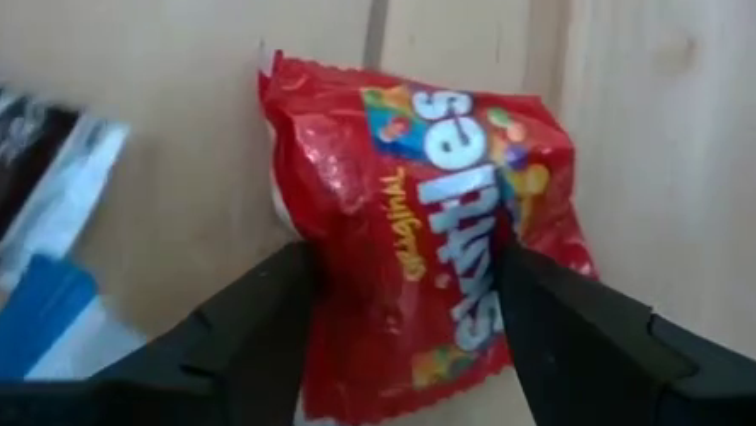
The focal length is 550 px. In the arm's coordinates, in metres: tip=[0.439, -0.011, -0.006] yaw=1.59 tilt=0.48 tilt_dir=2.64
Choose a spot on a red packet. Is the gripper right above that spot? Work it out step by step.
Red packet: at (424, 171)
Where the gripper would land: (406, 266)
Error right in the picture: about -0.004 m
Error up in the picture: about 0.018 m
Picture right, in the arm's axes = (cos(yaw), sin(yaw)) = (cos(1.59), sin(1.59)) = (-0.019, 1.000)
Picture up, in the arm's axes = (-sin(yaw), cos(yaw)) = (-1.000, -0.019)
Move = error right * picture right + error up * picture up = -0.004 * (-0.019, 1.000) + 0.018 * (-1.000, -0.019) = (-0.018, -0.004) m
Goal = tip + move = (0.439, -0.011) + (-0.018, -0.004) = (0.421, -0.015) m
Distance to move = sqrt((-0.018)^2 + (-0.004)^2) = 0.018 m
Lined up (within 0.02 m)? 0.018 < 0.02, so yes
